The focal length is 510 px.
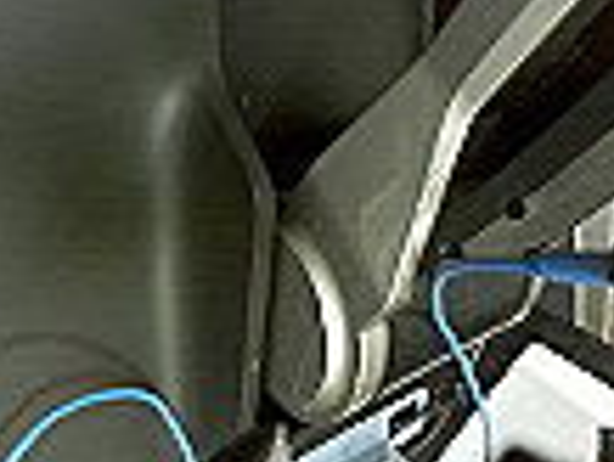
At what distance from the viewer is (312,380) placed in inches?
9.75

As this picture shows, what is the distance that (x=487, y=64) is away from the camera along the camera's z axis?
0.177 m

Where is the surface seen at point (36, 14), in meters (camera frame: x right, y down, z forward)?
(-0.102, -0.082, 0.201)

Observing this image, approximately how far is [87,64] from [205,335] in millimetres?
140

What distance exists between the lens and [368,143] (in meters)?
0.214

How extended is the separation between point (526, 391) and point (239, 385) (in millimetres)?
791

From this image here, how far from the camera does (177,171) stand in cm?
24.6

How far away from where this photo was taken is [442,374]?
481 mm

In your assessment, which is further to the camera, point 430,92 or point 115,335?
point 115,335

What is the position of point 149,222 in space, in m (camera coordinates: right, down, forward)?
(-0.075, -0.004, 0.249)

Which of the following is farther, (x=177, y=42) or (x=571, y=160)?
(x=177, y=42)

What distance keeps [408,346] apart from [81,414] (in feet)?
0.544

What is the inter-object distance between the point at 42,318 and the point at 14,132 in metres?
0.081

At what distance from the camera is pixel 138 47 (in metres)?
0.226

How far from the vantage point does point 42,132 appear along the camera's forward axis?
212 millimetres

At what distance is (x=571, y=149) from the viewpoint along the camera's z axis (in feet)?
0.540

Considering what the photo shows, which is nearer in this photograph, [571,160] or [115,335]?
[571,160]

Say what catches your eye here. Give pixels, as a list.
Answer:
- thin blue cable (442, 312)
